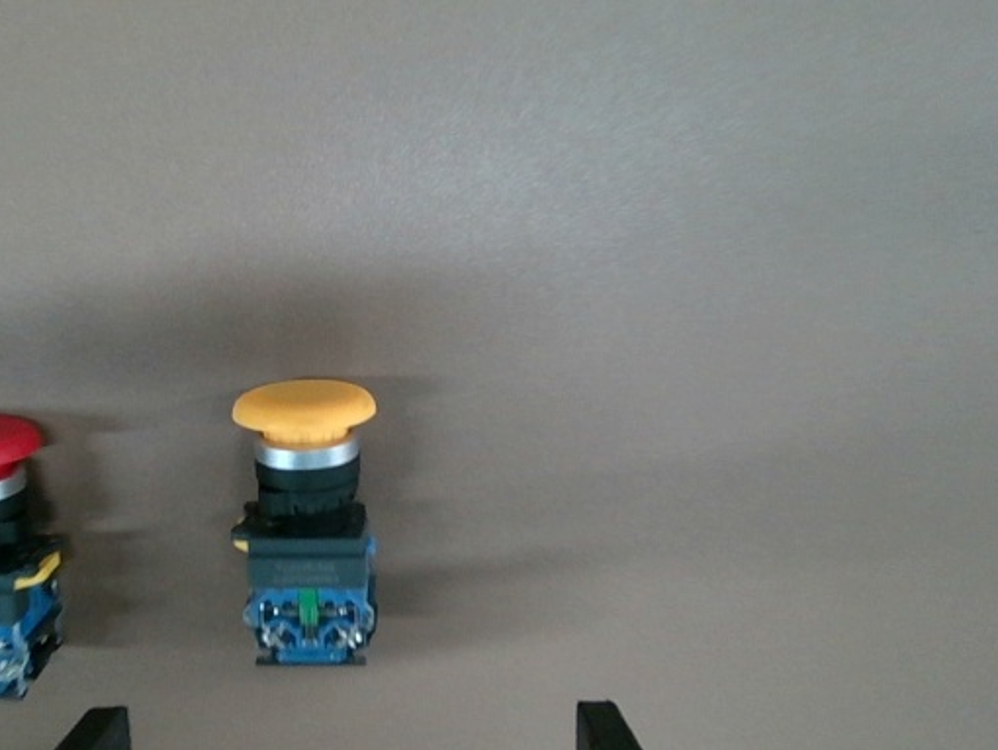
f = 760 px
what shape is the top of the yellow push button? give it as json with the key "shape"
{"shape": "mushroom-like dome"}

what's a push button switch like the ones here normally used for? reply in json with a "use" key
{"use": "pressing to control a machine or electrical circuit"}

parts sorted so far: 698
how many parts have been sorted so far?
698 parts have been sorted so far.

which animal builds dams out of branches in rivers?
a beaver

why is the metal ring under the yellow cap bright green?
it's not green, it's silver

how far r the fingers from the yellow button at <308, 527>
roughly 6.1 cm

